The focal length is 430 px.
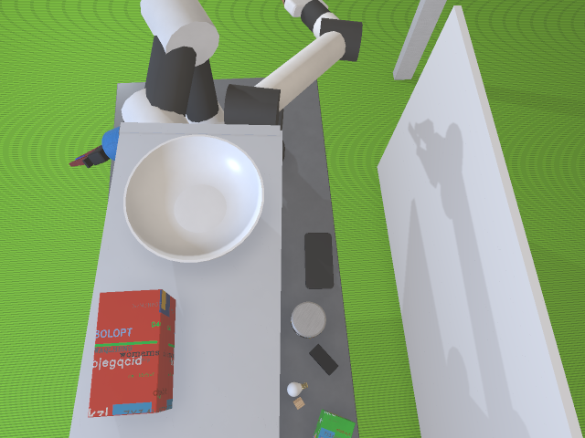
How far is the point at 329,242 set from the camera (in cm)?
112.7

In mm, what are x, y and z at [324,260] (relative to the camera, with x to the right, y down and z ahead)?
(82, 108, 1109)

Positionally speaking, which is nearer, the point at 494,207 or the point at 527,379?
the point at 527,379

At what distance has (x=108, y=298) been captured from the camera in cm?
48.1

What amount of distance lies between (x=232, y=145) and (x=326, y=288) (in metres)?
0.601

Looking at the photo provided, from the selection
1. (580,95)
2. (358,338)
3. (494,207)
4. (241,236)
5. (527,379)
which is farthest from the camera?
(580,95)

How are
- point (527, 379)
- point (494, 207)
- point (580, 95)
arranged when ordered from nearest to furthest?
point (527, 379) → point (494, 207) → point (580, 95)

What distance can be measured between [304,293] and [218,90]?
2.179 feet

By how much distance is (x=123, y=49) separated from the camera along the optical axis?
2.164m

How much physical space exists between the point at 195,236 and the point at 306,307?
52.3 cm

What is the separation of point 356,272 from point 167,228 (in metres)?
1.312

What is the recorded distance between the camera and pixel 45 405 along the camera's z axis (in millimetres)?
1581

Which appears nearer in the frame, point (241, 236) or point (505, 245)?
point (241, 236)

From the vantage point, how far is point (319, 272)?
109.8cm

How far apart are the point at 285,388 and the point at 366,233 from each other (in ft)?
3.222

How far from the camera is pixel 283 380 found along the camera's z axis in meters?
1.011

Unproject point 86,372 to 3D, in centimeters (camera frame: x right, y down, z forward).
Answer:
(-25.1, 18.8, 52.0)

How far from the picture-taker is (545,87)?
2.175m

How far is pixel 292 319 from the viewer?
40.51 inches

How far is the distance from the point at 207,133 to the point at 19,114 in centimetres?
182.8

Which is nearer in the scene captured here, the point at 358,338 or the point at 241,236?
the point at 241,236

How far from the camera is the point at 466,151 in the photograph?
1102 millimetres

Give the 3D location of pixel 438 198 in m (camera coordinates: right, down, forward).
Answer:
(0.444, -0.063, 1.300)
